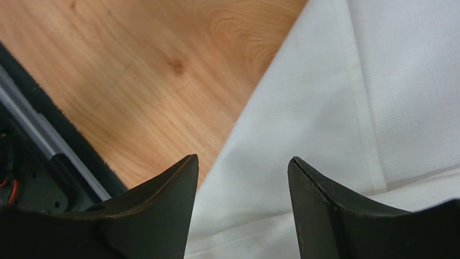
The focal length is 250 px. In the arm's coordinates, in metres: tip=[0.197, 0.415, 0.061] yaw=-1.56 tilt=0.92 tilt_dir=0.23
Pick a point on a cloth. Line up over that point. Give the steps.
Cloth: pixel (369, 103)
Spot straight below the gripper: (258, 156)
Gap right in the image ≈ 0.078 m
Gap up in the image ≈ 0.037 m
Image right, in the arm's axes = (cos(yaw), sin(yaw)) = (cos(-1.56), sin(-1.56)) = (0.011, -1.000)
Image up, in the arm's axes = (-sin(yaw), cos(yaw)) = (1.000, 0.011)
Move = gap right * image right + gap up * image up = 0.078 * (0.011, -1.000) + 0.037 * (1.000, 0.011) = (0.038, -0.078) m
Goal = tip + move = (0.197, 0.415) + (0.038, -0.078) = (0.235, 0.337) m
Length of the move = sqrt(0.038^2 + (-0.078)^2) = 0.087 m
Lined up to begin with (within 0.02 m)? 0.087 >= 0.02, so no
